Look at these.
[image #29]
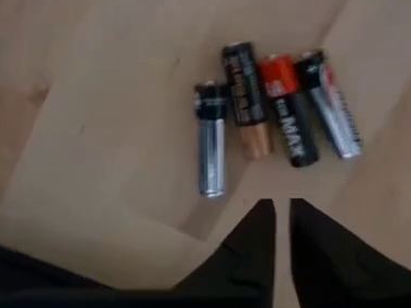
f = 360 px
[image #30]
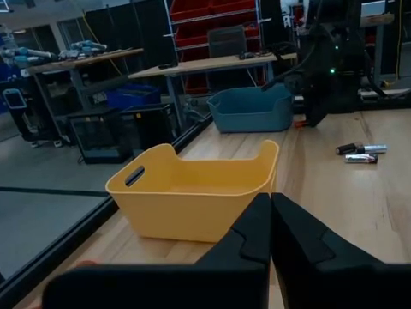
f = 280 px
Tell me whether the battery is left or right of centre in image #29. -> Right.
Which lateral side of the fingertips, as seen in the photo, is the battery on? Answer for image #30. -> Right.
